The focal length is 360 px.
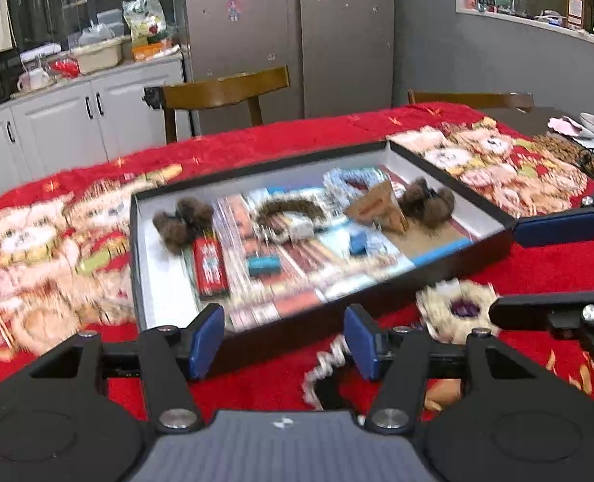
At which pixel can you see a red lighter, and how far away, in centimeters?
(210, 265), 28.5 centimeters

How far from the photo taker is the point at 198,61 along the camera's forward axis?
1.209m

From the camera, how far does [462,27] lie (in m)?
1.121

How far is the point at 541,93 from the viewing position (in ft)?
3.022

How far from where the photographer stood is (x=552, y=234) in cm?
15.6

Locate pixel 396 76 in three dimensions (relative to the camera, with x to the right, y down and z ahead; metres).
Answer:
(0.491, -0.797, 1.572)

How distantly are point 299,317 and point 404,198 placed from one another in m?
0.185

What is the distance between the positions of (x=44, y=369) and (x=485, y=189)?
453mm

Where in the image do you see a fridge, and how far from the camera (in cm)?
(286, 14), 120.8 cm

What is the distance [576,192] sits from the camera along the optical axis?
0.401 metres

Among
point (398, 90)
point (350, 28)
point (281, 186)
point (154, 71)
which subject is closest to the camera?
point (281, 186)

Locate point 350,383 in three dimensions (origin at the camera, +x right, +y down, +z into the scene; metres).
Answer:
(0.034, 0.090, 0.213)

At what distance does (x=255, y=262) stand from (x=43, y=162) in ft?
5.681

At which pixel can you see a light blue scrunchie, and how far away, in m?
[346, 181], 0.396 m

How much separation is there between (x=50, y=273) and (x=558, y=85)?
1332 mm

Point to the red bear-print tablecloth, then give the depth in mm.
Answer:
(46, 239), 348 mm

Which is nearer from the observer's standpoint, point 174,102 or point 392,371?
point 392,371

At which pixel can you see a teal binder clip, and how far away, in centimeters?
(264,265), 28.8 centimeters

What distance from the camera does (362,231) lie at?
33.3 cm

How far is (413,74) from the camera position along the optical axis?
1466 millimetres

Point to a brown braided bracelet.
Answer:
[284, 206]

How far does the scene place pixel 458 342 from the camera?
220mm

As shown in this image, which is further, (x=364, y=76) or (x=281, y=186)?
(x=364, y=76)
